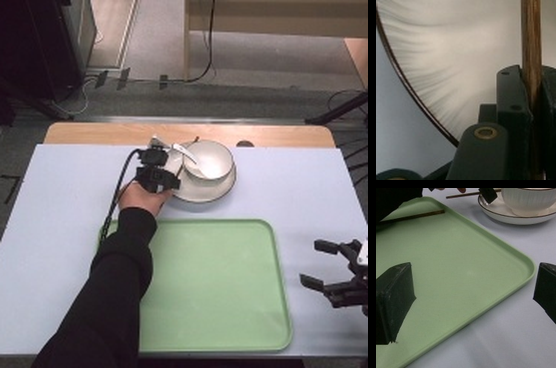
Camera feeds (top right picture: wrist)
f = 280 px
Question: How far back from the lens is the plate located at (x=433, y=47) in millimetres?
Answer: I'd say 111 millimeters.

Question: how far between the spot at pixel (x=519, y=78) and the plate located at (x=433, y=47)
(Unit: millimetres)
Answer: ~38 millimeters

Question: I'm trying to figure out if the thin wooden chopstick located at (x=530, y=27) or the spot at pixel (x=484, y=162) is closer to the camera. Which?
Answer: Looks like the spot at pixel (x=484, y=162).

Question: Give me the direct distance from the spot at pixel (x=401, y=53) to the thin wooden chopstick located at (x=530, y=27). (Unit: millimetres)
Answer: Just about 45 millimeters.

